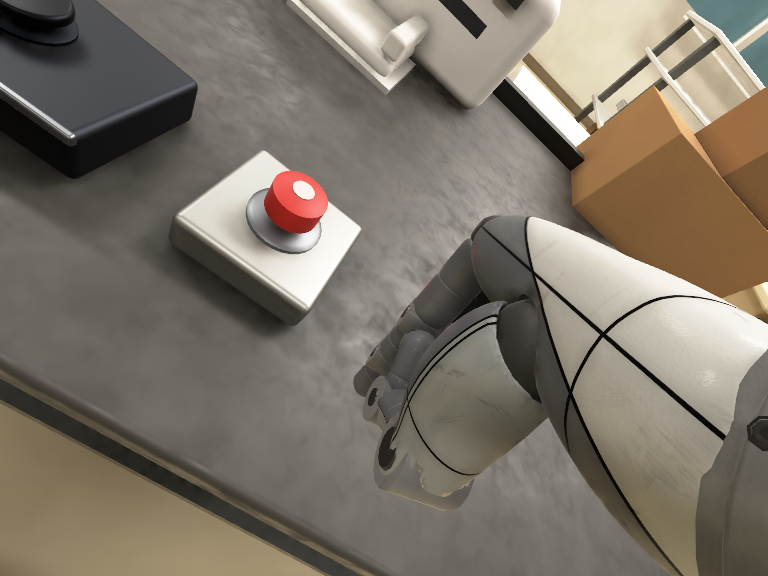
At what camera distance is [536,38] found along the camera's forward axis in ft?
2.526

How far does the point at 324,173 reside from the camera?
1.724 ft

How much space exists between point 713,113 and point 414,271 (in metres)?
6.856

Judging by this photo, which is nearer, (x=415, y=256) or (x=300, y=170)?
(x=300, y=170)

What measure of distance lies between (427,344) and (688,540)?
0.315 ft

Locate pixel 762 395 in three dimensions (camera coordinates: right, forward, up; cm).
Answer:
(4.7, 4.5, -1.3)

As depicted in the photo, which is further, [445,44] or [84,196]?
[445,44]

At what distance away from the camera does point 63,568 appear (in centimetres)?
78.2

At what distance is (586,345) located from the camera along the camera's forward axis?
0.064 metres

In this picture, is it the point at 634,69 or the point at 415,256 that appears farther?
the point at 634,69

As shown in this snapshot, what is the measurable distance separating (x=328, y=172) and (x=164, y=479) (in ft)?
2.476

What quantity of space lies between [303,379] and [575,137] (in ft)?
9.769

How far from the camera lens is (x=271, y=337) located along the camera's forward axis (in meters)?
0.368

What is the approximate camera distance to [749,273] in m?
1.011

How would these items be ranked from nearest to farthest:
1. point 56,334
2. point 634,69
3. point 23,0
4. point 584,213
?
1. point 56,334
2. point 23,0
3. point 584,213
4. point 634,69

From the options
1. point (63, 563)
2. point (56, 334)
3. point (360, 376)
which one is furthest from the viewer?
point (63, 563)

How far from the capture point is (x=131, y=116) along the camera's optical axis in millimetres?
337

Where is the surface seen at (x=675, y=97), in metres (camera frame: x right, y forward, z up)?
(4.053, 5.119, 2.649)

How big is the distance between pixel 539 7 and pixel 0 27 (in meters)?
0.825

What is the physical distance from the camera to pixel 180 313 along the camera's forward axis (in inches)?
13.01

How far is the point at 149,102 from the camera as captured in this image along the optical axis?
0.351 metres

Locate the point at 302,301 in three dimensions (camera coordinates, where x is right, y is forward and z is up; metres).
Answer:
(-0.078, 0.354, -0.013)

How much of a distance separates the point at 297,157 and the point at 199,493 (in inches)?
30.32
